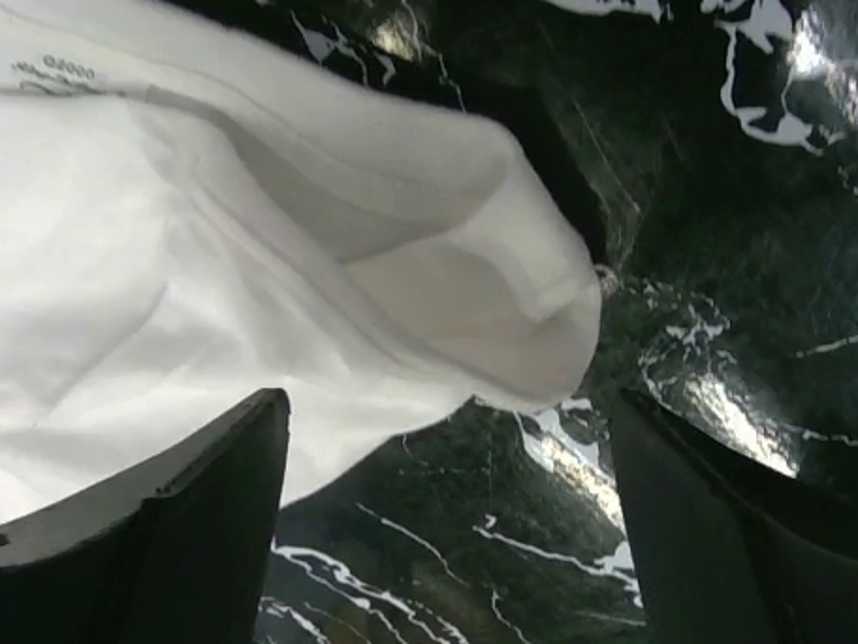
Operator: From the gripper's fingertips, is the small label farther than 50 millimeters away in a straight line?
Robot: yep
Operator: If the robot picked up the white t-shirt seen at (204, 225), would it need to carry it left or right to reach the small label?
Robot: left
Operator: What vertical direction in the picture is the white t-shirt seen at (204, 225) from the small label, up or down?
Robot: down
